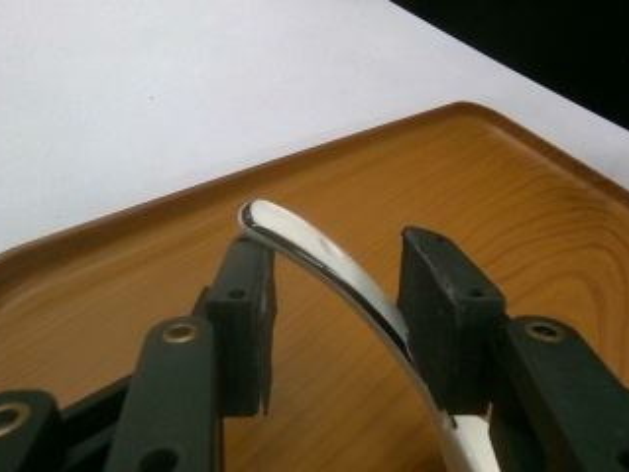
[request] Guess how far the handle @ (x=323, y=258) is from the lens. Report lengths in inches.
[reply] 3.7 inches.
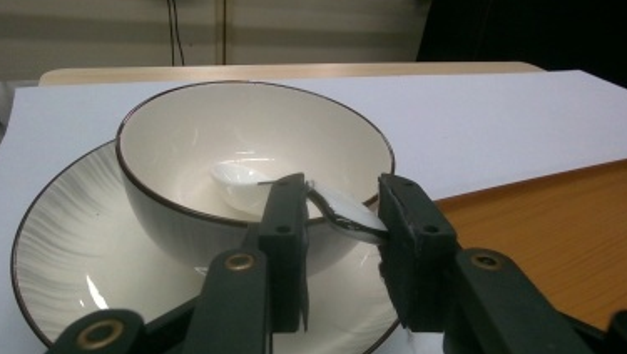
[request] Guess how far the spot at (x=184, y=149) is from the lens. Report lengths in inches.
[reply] 7.2 inches.
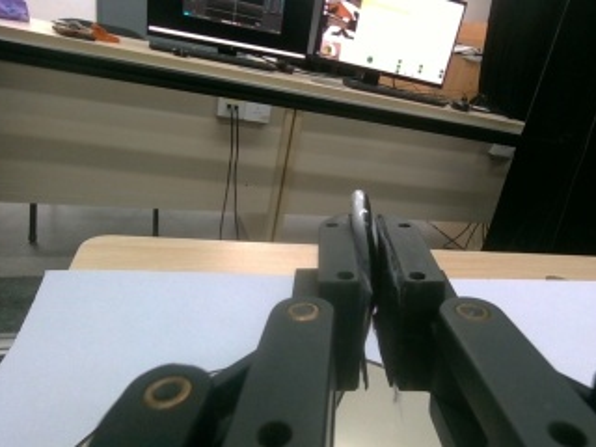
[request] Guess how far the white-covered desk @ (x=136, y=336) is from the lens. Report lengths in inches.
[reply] 10.2 inches.
